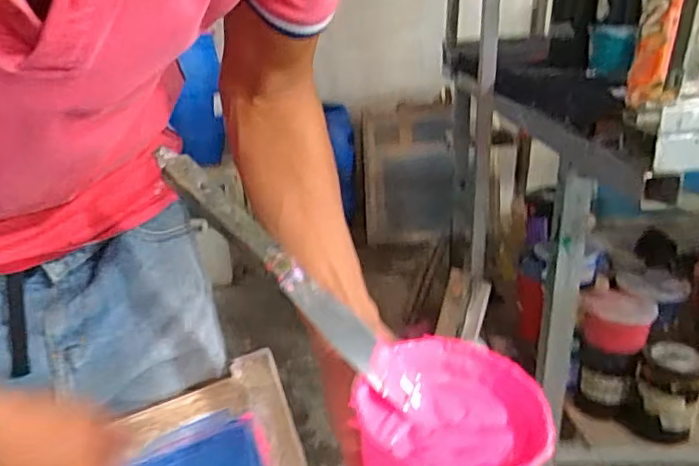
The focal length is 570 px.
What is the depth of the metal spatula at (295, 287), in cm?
38.2
